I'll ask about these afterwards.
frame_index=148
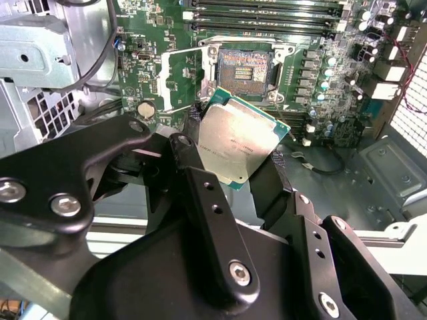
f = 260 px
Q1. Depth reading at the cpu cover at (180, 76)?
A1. Maybe 30.2 cm.

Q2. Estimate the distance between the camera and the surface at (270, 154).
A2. Somewhere near 14.6 cm.

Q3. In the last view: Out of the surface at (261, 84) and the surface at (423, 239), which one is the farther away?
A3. I'd go with the surface at (261, 84).

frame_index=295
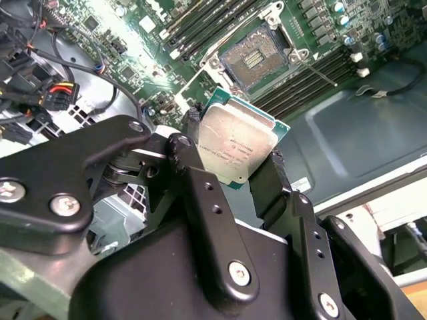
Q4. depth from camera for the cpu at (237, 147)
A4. It's 14.6 cm away.

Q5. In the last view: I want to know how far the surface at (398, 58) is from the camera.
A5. That's 27.5 cm.

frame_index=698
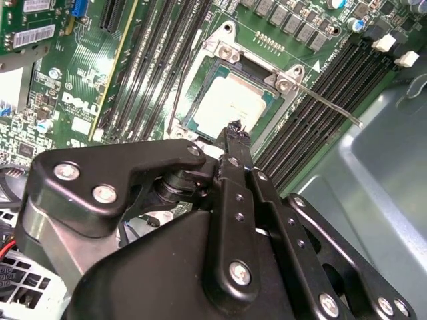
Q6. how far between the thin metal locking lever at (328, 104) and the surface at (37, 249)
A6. Estimated: 19.1 cm.

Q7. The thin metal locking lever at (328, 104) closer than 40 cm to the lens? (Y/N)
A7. Y

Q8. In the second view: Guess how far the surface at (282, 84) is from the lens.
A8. Around 30.2 cm.

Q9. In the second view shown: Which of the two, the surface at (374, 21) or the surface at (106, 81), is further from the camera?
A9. The surface at (106, 81) is the more distant one.

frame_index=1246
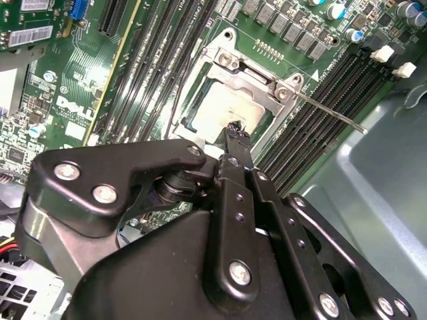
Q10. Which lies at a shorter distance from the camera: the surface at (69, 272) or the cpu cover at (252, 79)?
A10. I'd say the surface at (69, 272).

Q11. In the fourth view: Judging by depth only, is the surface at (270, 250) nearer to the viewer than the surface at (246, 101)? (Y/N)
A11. Y

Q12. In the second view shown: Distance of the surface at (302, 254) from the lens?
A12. It's about 8.3 cm away.

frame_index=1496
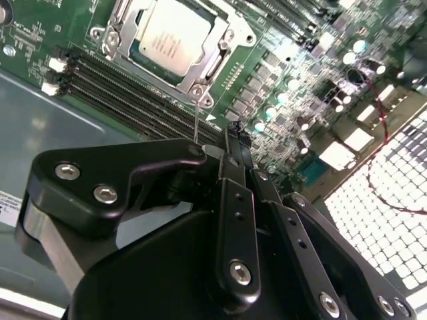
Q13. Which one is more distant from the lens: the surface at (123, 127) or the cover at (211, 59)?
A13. The surface at (123, 127) is the farther one.

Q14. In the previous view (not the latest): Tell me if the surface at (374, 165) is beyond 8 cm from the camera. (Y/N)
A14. Y

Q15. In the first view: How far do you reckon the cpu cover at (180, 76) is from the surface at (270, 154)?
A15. The distance is about 19.4 cm.

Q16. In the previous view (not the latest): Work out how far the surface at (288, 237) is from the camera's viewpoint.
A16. Approximately 8.5 cm.

